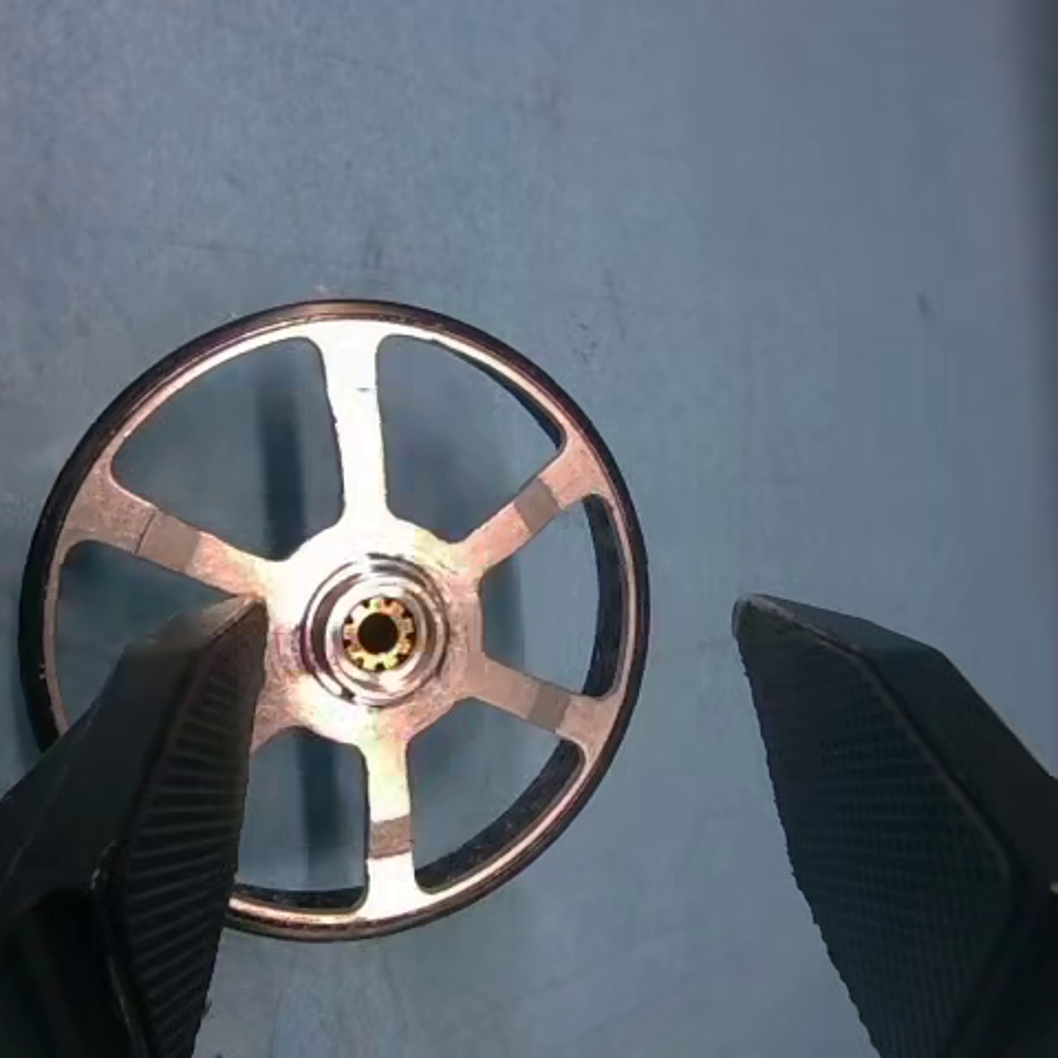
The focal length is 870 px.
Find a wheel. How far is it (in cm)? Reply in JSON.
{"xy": [373, 605], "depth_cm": 10.9}
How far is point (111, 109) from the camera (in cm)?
13.4
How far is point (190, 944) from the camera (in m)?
0.074
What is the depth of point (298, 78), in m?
0.154
